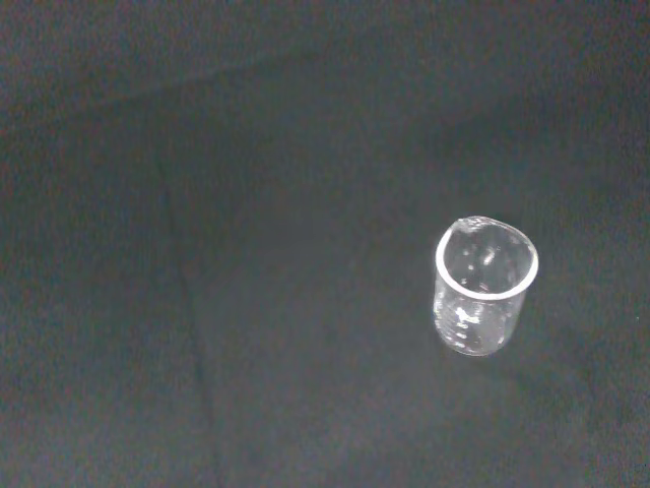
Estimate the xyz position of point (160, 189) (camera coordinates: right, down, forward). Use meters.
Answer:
(-0.137, -0.046, 0.511)

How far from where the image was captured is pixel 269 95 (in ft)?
1.856

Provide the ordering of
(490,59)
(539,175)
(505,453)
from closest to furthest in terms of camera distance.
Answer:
1. (505,453)
2. (539,175)
3. (490,59)

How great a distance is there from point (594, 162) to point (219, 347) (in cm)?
31.4

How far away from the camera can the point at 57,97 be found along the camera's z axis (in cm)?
59.2

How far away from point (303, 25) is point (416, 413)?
407 mm

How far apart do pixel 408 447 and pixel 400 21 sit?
0.414 metres

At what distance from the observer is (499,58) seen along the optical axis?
56.3cm

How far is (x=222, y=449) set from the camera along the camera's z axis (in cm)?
38.0

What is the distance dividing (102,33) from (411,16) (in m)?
0.302

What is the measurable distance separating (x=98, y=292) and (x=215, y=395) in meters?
0.129

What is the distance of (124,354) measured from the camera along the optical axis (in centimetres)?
42.6

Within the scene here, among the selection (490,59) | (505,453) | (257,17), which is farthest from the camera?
(257,17)

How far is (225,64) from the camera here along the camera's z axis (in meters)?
0.597

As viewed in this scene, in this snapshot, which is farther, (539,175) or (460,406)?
(539,175)

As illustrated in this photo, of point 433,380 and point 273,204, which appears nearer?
point 433,380

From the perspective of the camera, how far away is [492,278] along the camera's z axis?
39.3cm

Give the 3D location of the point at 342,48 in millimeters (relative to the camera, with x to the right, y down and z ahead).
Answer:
(14, -188, 593)

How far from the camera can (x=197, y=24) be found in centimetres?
61.5

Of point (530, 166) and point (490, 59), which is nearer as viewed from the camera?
point (530, 166)

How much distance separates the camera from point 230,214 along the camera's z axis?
0.489m

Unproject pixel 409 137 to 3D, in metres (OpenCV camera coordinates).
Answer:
(0.068, -0.089, 0.517)

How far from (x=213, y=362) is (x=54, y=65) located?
378mm
